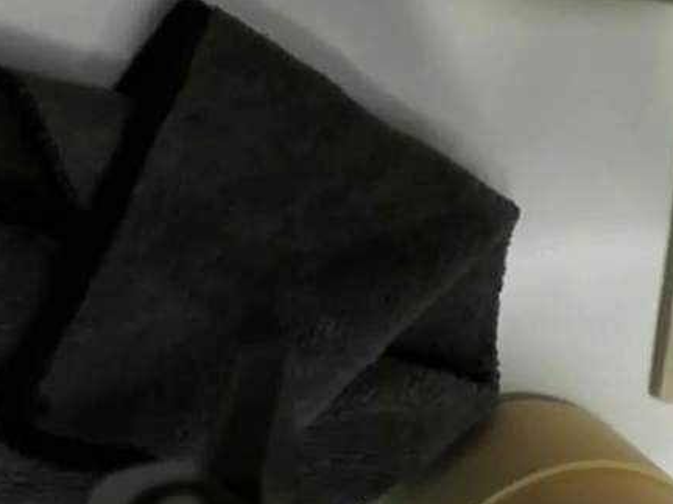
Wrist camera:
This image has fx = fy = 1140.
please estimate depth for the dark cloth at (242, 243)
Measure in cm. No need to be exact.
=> 27 centimetres.
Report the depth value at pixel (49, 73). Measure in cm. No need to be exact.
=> 28 centimetres.
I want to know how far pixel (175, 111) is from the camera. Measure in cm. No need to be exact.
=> 27 centimetres.
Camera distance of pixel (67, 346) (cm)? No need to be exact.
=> 26 centimetres.
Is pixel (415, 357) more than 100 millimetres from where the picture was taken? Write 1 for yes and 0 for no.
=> 1
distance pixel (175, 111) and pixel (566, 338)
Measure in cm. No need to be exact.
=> 14 centimetres.
